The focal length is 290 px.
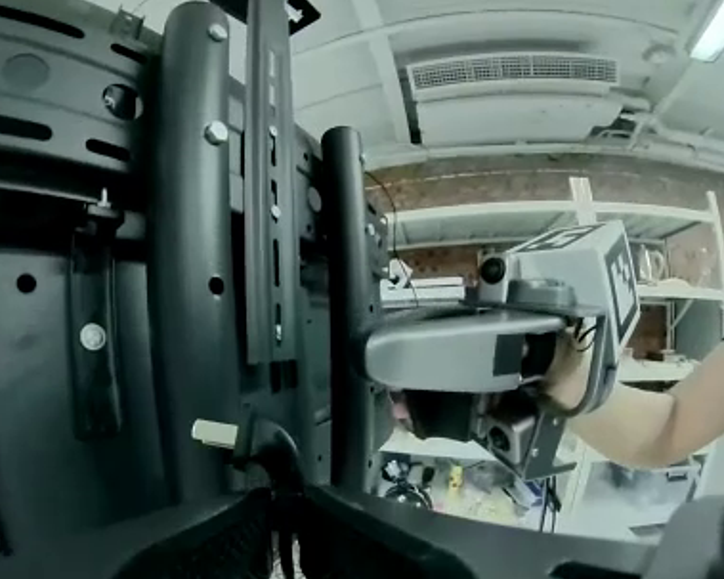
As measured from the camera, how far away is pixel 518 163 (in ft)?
7.236

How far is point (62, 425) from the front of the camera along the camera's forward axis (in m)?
0.104

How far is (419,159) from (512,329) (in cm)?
244.7

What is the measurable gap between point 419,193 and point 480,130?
0.633 meters

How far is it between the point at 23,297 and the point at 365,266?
31.1cm

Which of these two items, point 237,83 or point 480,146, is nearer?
point 237,83

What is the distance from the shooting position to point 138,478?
0.138 m

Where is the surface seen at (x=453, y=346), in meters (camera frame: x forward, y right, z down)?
(0.131, 0.041, 0.024)

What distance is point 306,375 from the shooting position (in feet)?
1.159

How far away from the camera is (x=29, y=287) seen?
106 millimetres

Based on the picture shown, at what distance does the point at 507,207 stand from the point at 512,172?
0.889m

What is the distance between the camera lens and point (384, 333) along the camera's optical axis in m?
0.129

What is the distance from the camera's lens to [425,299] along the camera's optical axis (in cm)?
170.8

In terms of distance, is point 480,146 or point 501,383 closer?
point 501,383

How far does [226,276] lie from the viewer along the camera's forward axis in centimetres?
14.4

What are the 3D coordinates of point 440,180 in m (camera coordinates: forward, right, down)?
(2.314, 0.616, -0.839)

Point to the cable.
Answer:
(272, 444)
